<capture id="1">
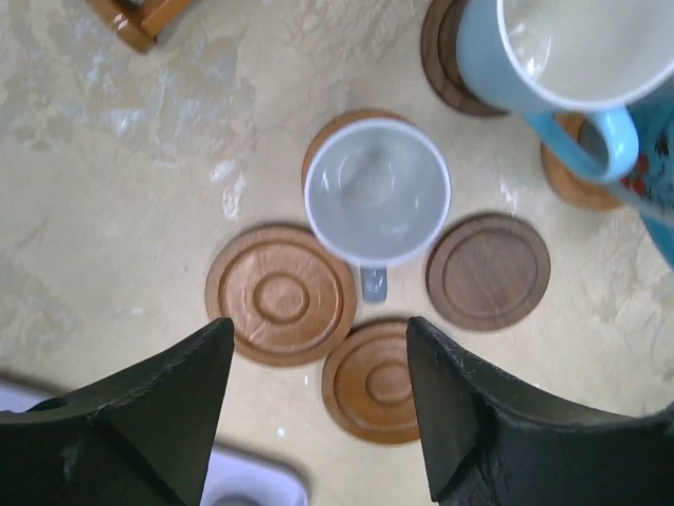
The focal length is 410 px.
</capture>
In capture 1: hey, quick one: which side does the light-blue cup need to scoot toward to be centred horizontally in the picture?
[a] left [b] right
[a]
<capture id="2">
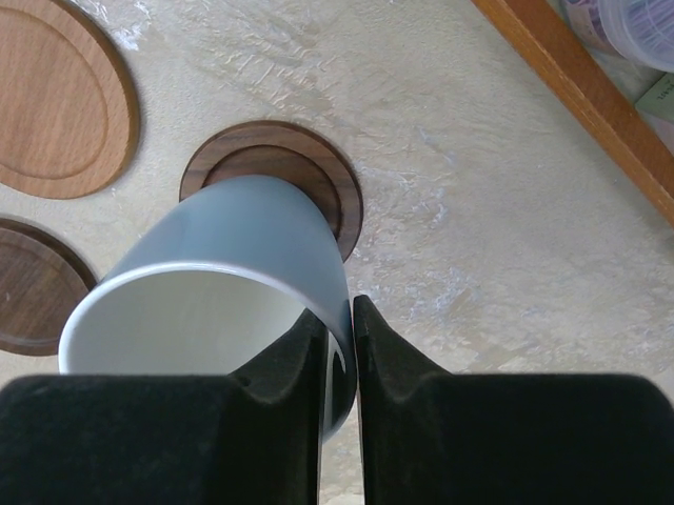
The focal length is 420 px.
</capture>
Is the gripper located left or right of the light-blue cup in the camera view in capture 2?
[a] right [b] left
[a]
